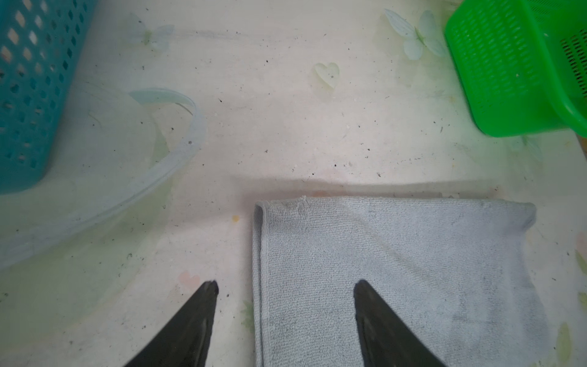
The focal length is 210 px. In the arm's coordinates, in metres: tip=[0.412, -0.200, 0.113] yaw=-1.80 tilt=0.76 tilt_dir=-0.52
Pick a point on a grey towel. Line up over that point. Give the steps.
Grey towel: at (435, 253)
Going straight down, the gripper lands at: (255, 265)
Error right in the image: about 0.209 m
Error up in the image: about 0.005 m
Image right, in the arm's axes = (cos(yaw), sin(yaw)) = (cos(-1.80), sin(-1.80)) = (-0.227, -0.974)
Image up, in the arm's axes = (-sin(yaw), cos(yaw)) = (0.974, -0.227)
Move = error right * image right + error up * image up = 0.209 * (-0.227, -0.974) + 0.005 * (0.974, -0.227) = (-0.043, -0.205) m
Target = tip + move = (0.412, -0.200) + (-0.043, -0.205) = (0.369, -0.405) m
Length of the move = sqrt((-0.043)^2 + (-0.205)^2) = 0.209 m
Lined up to begin with (within 0.02 m)? 0.209 >= 0.02, so no
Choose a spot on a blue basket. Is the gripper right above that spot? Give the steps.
Blue basket: at (43, 27)
Going straight down, the gripper lands at: (255, 265)
Error right in the image: about -0.148 m
Error up in the image: about 0.145 m
Image right, in the arm's axes = (cos(yaw), sin(yaw)) = (cos(-1.80), sin(-1.80)) = (-0.227, -0.974)
Image up, in the arm's axes = (-sin(yaw), cos(yaw)) = (0.974, -0.227)
Move = error right * image right + error up * image up = -0.148 * (-0.227, -0.974) + 0.145 * (0.974, -0.227) = (0.175, 0.111) m
Target = tip + move = (0.412, -0.200) + (0.175, 0.111) = (0.587, -0.089) m
Length of the move = sqrt(0.175^2 + 0.111^2) = 0.207 m
Lined up (within 0.02 m)? 0.207 >= 0.02, so no
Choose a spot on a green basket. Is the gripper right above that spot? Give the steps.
Green basket: at (516, 42)
Going straight down, the gripper lands at: (255, 265)
Error right in the image: about 0.297 m
Error up in the image: about 0.233 m
Image right, in the arm's axes = (cos(yaw), sin(yaw)) = (cos(-1.80), sin(-1.80)) = (-0.227, -0.974)
Image up, in the arm's axes = (-sin(yaw), cos(yaw)) = (0.974, -0.227)
Move = error right * image right + error up * image up = 0.297 * (-0.227, -0.974) + 0.233 * (0.974, -0.227) = (0.160, -0.342) m
Target = tip + move = (0.412, -0.200) + (0.160, -0.342) = (0.572, -0.542) m
Length of the move = sqrt(0.160^2 + (-0.342)^2) = 0.378 m
Lined up (within 0.02 m)? 0.378 >= 0.02, so no
